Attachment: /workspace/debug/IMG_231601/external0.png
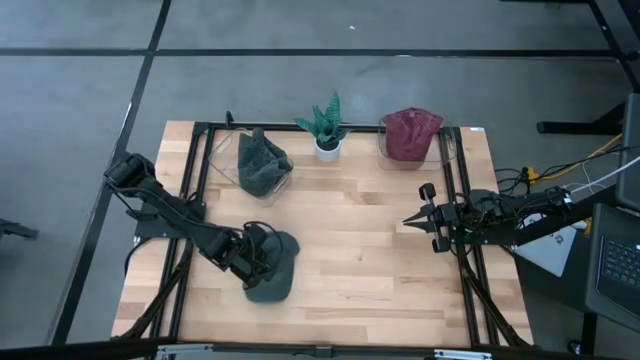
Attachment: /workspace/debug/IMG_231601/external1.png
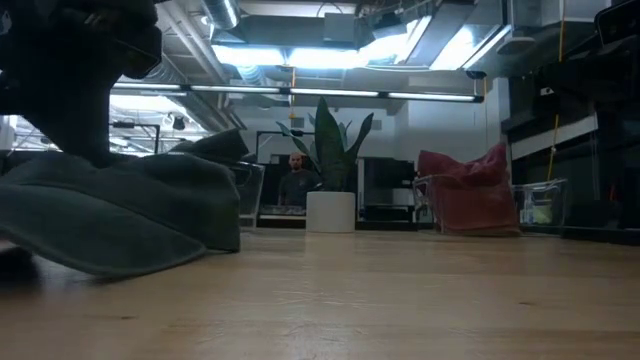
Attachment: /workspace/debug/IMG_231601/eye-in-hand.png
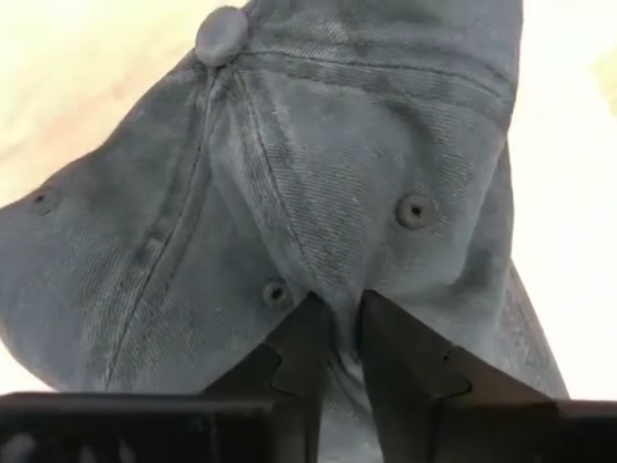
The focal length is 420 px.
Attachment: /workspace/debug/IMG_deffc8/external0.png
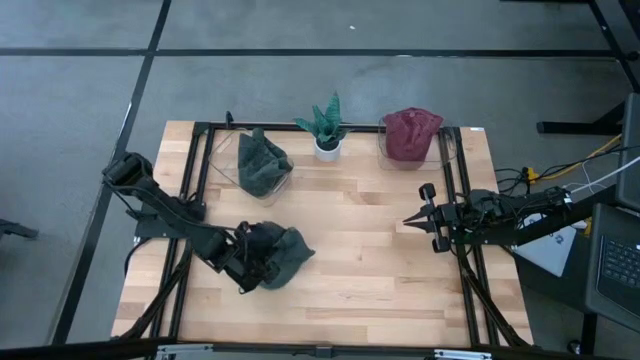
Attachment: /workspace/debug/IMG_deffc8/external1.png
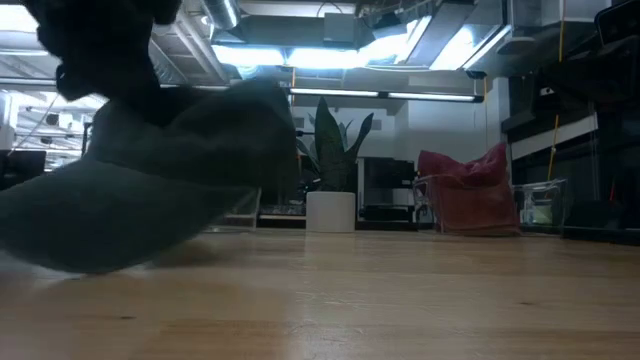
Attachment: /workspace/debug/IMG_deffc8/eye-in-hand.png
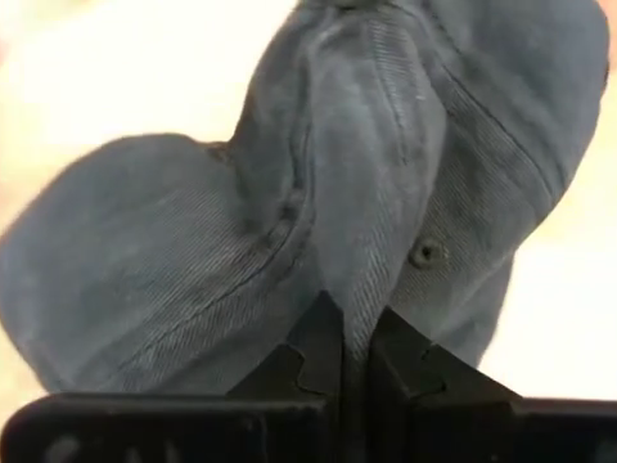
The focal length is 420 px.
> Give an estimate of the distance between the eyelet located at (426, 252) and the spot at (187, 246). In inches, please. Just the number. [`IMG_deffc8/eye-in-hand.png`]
2.5
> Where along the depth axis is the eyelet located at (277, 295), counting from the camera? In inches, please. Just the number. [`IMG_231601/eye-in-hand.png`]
4.4
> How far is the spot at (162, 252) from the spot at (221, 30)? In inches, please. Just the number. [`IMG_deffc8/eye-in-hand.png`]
7.7
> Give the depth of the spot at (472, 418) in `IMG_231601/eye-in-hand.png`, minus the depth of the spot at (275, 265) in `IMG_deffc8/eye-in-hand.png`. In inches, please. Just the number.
-2.2
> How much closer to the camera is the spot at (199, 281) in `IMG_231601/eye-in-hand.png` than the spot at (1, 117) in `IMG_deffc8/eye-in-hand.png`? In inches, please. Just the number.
4.3
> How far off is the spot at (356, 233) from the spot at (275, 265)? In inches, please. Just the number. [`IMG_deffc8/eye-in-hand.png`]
1.1
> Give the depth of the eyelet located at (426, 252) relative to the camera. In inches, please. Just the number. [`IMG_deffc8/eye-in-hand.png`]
4.1
